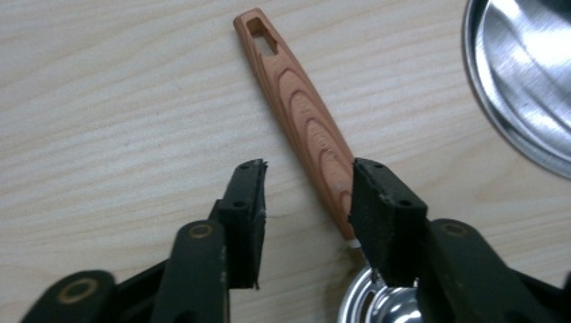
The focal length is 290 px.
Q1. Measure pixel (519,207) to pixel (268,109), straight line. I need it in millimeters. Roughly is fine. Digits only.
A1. 146

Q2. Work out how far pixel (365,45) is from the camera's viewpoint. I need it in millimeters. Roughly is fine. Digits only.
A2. 163

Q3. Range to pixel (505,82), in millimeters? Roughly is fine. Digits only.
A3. 162

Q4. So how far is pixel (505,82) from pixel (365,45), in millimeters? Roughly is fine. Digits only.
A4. 81

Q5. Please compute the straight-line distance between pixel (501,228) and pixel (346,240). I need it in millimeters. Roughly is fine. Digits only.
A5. 87

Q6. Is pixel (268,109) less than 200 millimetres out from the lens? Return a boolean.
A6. true

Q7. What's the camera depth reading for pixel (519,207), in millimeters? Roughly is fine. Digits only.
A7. 158

